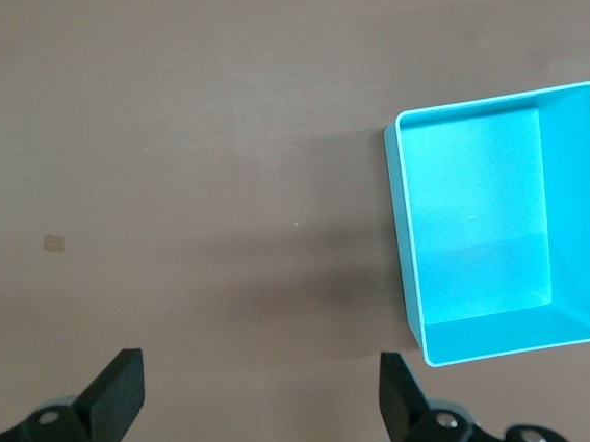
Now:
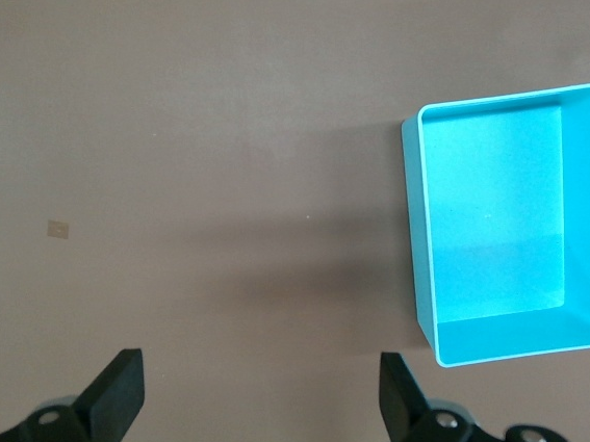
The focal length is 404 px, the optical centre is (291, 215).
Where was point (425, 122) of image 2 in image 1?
[403, 128]
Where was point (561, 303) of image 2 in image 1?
[548, 301]
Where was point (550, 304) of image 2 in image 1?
[538, 302]
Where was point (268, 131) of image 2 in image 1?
[255, 142]
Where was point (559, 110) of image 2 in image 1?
[536, 113]
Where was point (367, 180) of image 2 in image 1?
[353, 186]
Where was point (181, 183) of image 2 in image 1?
[172, 195]
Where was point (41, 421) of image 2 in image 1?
on the gripper
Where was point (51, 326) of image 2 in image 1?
[49, 338]
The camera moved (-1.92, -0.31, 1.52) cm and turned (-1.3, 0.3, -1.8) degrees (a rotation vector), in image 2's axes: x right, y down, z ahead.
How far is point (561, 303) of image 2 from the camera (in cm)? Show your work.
Match in image 1: (548, 301)
Lens distortion: small
Corrected for the turn = (548, 301) rotated by (1.3, -0.3, 1.8) degrees = (541, 299)
Parallax in x = 541 - 561 = -20 px
Pixels from centre = 541 - 291 = 250 px
Depth = (focal length * move right - pixels from centre * move ahead) / parallax = (404 * (-1.92) - 250 * 1.52) / (-20) = (-775.68 - 380) / (-20) = -1155.68 / (-20) = 57.8 cm
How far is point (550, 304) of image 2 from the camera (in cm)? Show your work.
Match in image 1: (538, 302)
Lens distortion: small
Corrected for the turn = (538, 302) rotated by (1.3, -0.3, 1.8) degrees = (531, 300)
Parallax in x = 531 - 550 = -19 px
Pixels from centre = 531 - 291 = 240 px
Depth = (focal length * move right - pixels from centre * move ahead) / parallax = (404 * (-1.92) - 240 * 1.52) / (-19) = (-775.68 - 364.8) / (-19) = -1140.48 / (-19) = 60.0 cm
